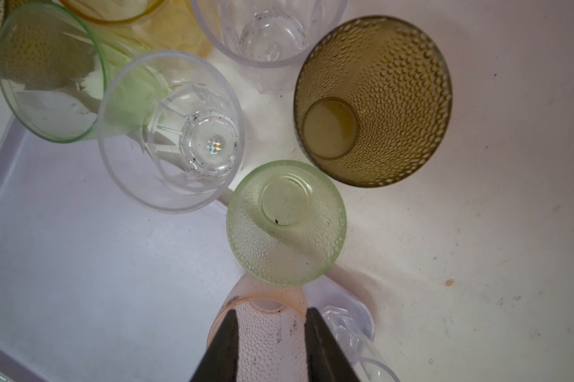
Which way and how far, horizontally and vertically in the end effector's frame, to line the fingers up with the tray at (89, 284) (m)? left: 0.187, down: 0.101
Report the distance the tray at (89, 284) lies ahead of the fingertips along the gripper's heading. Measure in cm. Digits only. 11.1
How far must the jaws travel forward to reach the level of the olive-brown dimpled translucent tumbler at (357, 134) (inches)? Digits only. 5.7
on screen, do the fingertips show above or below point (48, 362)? Above
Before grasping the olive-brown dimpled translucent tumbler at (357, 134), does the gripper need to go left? No
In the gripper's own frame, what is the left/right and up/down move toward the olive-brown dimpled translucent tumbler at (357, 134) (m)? right: 0.075, up: 0.035
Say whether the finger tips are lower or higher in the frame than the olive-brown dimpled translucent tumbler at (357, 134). Lower
